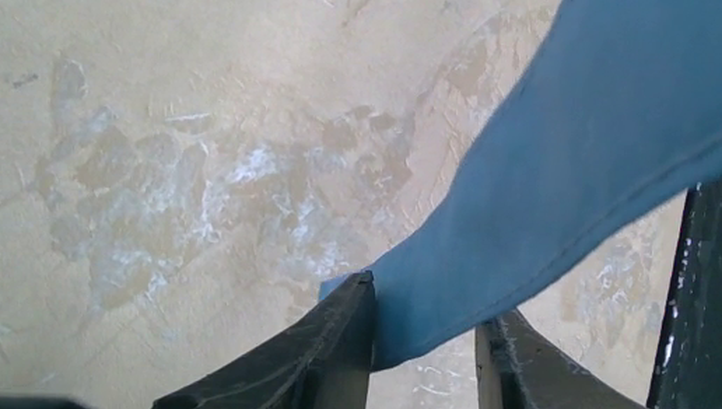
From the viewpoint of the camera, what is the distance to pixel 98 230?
0.908ft

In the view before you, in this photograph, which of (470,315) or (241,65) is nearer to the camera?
(470,315)

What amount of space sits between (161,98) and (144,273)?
8.3 cm

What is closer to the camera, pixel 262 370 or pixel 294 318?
pixel 262 370

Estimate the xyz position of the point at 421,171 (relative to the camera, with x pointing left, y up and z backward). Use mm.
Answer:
(-33, 18, -320)

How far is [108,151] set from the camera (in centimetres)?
28.7

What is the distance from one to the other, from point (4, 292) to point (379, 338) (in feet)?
0.627

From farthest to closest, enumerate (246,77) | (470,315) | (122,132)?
(246,77) → (122,132) → (470,315)

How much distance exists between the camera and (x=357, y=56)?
1.088ft

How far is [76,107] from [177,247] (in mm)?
78

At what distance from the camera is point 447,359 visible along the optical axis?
29.4 centimetres

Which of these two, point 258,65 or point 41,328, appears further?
point 258,65

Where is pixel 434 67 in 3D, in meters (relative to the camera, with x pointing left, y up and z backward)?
(-0.043, 0.078, -0.341)

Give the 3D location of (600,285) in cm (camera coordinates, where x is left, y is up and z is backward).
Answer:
(-13.6, -4.6, -32.5)

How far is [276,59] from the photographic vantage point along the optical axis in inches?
12.59

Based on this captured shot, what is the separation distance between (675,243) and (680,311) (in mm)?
43

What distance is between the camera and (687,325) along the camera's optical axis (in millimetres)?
326

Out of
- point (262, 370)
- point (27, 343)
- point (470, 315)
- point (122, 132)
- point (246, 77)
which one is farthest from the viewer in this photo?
point (246, 77)

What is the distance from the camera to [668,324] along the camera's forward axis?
0.325 meters

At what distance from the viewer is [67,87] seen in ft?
0.958

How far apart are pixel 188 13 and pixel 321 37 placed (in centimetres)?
6.6

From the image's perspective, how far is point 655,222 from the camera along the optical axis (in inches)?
13.65

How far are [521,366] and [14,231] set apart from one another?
0.244 meters
